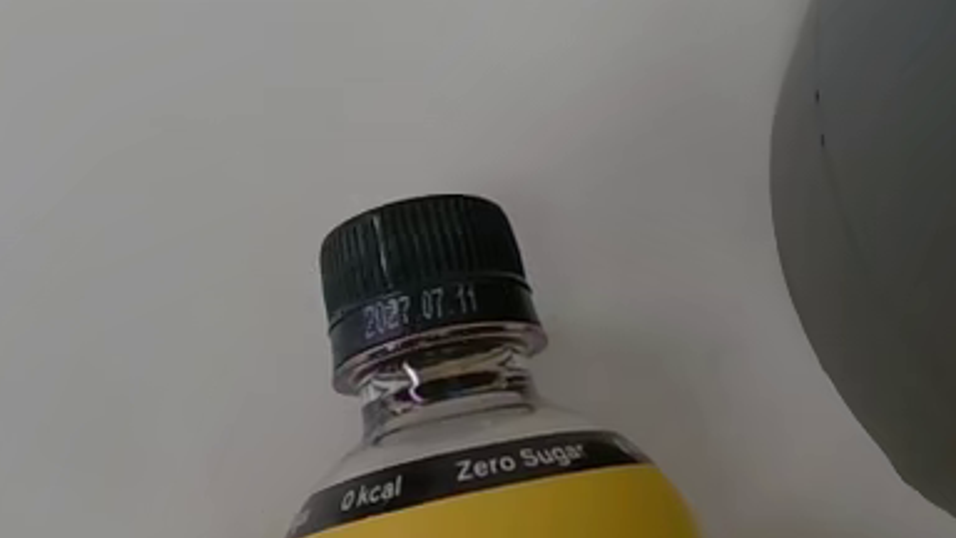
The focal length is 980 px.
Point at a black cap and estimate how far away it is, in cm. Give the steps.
Pixel: (407, 267)
Opposite edges: (328, 303), (520, 249)
Size in pixels = √((520 − 328)² + (303 − 249)²) = 199 px
Real size ≈ 2.9 cm
Depth = focal length × real size / size in pixels = 980 × 2.9 / 199 = 14.3 cm
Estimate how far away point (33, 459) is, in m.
0.171
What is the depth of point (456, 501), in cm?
11.6
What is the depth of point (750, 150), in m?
0.195
